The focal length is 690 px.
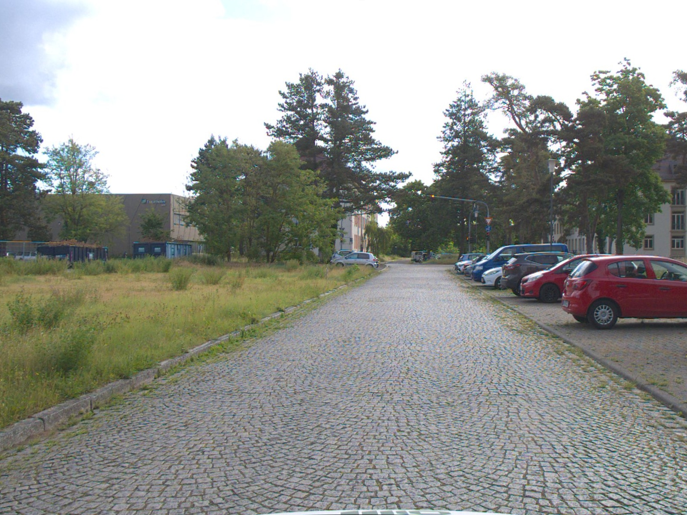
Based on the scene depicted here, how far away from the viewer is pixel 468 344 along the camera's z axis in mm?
11148

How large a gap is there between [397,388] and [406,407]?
1.06m

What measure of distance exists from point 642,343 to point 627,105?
2392 inches

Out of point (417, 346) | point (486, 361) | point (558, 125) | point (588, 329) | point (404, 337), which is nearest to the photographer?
point (486, 361)

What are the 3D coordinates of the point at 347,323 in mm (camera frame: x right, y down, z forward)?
(96, 1366, 15005)

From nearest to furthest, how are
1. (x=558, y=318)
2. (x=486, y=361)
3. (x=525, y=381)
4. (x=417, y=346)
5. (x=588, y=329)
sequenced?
(x=525, y=381)
(x=486, y=361)
(x=417, y=346)
(x=588, y=329)
(x=558, y=318)

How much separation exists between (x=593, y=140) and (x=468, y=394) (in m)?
51.1

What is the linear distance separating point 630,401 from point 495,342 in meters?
4.10

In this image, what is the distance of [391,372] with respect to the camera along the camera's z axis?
8.63 m

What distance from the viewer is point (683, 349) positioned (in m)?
11.0

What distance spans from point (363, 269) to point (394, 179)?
98.1ft

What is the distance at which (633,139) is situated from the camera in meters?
65.2

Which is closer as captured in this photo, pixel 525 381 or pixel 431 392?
pixel 431 392

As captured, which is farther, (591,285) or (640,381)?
(591,285)

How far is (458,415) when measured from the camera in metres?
6.41

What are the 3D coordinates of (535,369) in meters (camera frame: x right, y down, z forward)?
(2.45, 1.37, 8.81)

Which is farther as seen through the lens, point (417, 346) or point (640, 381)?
point (417, 346)

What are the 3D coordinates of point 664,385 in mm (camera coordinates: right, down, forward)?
(3787, 1436, 8101)

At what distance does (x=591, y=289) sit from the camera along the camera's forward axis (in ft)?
47.2

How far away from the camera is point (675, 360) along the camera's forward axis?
983 cm

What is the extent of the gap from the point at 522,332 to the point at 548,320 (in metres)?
2.98

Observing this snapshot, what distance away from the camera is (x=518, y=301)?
22.4 m

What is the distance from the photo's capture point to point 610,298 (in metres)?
14.5
